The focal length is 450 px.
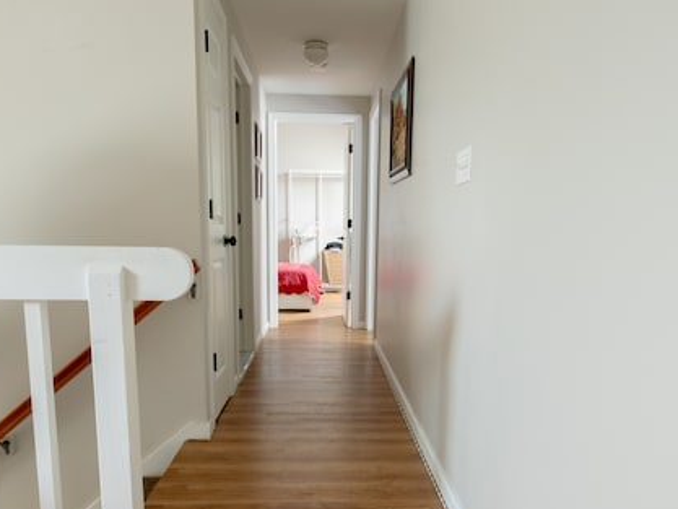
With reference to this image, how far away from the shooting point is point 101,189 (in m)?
1.93

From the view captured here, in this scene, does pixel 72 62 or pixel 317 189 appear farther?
pixel 317 189

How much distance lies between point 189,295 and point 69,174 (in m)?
0.72

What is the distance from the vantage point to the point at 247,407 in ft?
8.10

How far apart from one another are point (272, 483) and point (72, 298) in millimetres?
1105

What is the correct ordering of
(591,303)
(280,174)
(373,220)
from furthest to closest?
(280,174), (373,220), (591,303)

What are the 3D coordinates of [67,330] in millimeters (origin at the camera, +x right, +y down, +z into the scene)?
(-1205, 341, 1904)

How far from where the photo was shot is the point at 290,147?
24.3 feet

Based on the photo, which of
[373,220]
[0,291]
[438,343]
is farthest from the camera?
[373,220]

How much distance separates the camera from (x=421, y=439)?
2006 mm

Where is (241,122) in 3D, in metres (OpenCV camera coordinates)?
(-0.71, -0.93, 3.29)

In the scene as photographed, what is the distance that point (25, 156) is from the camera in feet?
6.24

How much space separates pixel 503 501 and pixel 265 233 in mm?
3601

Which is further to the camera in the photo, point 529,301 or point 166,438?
point 166,438

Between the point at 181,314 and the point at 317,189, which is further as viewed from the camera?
the point at 317,189

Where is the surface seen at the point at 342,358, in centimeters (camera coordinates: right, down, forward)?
(2, 84, 353)

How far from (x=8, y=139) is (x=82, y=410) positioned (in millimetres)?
1219

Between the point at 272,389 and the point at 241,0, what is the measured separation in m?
2.34

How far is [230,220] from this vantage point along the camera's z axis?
2.65 meters

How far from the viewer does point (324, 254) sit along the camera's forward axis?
720 centimetres

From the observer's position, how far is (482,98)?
141 centimetres

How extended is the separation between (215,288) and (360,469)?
3.79 ft

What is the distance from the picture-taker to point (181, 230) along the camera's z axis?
198 cm
